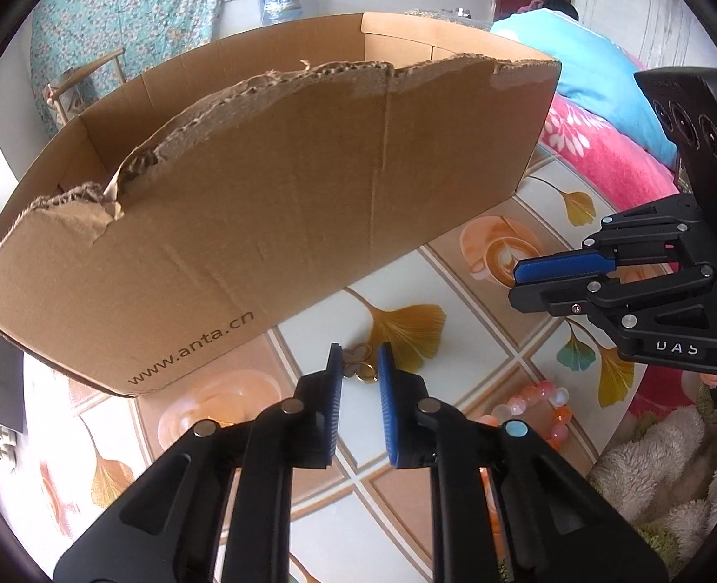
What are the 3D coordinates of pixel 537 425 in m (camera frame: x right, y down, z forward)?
(0.086, 0.066, 0.107)

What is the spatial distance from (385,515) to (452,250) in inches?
5.71

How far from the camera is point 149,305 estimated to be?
0.080 metres

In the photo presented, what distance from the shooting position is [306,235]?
103mm

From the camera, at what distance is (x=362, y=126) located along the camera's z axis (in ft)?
0.250

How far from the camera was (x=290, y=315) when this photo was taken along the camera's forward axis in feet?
0.460

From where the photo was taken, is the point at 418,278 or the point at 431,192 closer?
the point at 431,192

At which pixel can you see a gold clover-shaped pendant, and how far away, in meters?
(360, 364), 0.130 meters

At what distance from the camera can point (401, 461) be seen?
0.068 m

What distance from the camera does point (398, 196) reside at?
0.115m

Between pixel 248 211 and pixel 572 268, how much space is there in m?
0.151

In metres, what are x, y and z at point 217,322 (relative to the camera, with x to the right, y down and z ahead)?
(-0.060, 0.013, 0.111)

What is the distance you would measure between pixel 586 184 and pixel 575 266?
0.155m

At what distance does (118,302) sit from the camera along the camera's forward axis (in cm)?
7.0

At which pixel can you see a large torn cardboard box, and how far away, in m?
[266, 210], 0.083 m

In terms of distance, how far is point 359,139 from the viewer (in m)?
0.080

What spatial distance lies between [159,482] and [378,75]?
121 millimetres

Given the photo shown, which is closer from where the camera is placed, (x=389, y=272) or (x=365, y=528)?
(x=365, y=528)

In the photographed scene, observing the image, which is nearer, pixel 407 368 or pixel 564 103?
pixel 407 368
